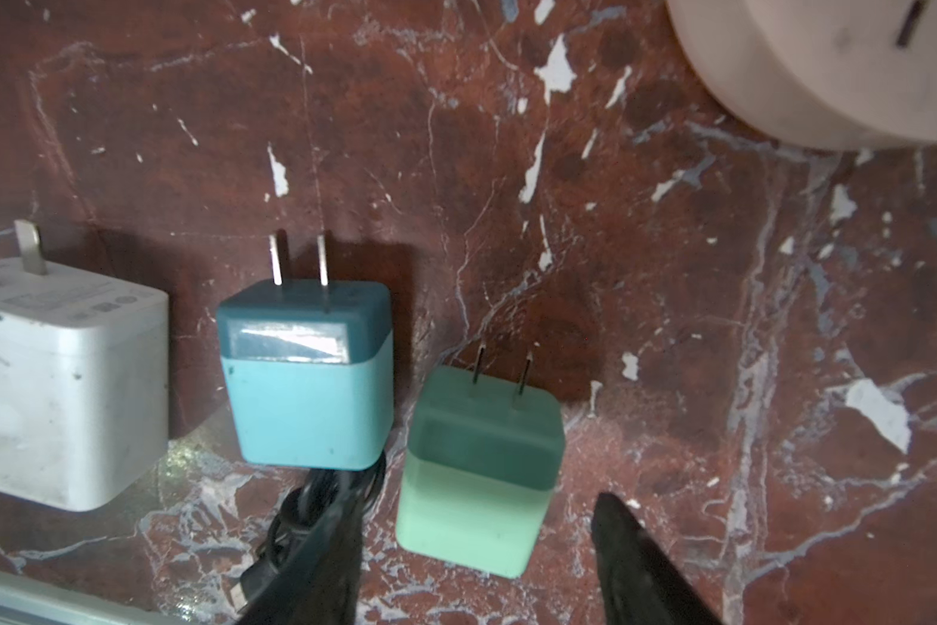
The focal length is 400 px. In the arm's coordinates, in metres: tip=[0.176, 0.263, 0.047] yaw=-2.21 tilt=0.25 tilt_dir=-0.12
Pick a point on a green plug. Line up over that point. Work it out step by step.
Green plug: at (485, 438)
Going straight down, the gripper lands at: (474, 474)
Gap right in the image ~ 0.003 m
Gap up in the image ~ 0.010 m
Image right, in the arm's axes = (cos(yaw), sin(yaw)) = (cos(-2.21), sin(-2.21)) = (-0.597, -0.803)
Image up, in the arm's axes = (-sin(yaw), cos(yaw)) = (0.803, -0.597)
Move = gap right * image right + gap up * image up = 0.003 * (-0.597, -0.803) + 0.010 * (0.803, -0.597) = (0.006, -0.008) m
New position = tip + move = (0.176, 0.263) + (0.006, -0.008) = (0.182, 0.255) m
Distance to move = sqrt(0.006**2 + (-0.008)**2) = 0.010 m
Already lined up (within 0.02 m)? 0.010 < 0.02, so yes
